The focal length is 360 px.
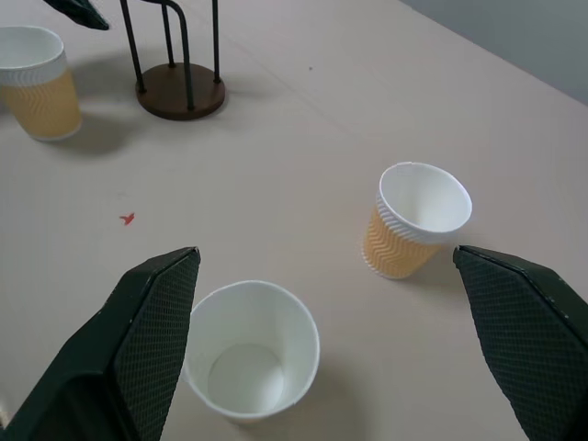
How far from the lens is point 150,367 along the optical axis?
0.07 meters

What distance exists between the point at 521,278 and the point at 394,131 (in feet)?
1.34

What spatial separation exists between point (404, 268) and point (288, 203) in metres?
0.12

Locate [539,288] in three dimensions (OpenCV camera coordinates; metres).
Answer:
(0.049, 0.013, 0.071)

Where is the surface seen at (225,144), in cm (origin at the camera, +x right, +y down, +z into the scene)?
(-6.9, -8.3, 39.6)

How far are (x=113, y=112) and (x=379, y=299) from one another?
0.34 meters

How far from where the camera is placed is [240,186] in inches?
14.26

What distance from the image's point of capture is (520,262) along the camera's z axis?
0.08 meters

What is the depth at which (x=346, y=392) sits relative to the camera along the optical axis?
0.852 feet

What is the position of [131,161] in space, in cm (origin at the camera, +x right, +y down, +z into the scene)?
(-15.7, -5.9, 36.1)

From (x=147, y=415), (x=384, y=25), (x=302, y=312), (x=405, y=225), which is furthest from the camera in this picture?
(x=384, y=25)

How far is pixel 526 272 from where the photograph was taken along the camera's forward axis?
0.07 metres

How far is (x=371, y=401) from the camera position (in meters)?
0.26

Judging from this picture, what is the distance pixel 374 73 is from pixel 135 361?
552 mm

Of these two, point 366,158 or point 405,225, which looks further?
point 366,158

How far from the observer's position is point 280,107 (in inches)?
17.72

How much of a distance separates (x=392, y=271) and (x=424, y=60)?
1.405 feet

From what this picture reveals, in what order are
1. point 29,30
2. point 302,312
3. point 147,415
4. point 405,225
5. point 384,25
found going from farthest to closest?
1. point 384,25
2. point 29,30
3. point 405,225
4. point 302,312
5. point 147,415

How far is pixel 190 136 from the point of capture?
0.40 metres

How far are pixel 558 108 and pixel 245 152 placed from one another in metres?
0.50

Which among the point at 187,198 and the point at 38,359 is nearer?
the point at 38,359

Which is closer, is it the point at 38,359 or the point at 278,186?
the point at 38,359

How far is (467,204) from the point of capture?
0.28 m
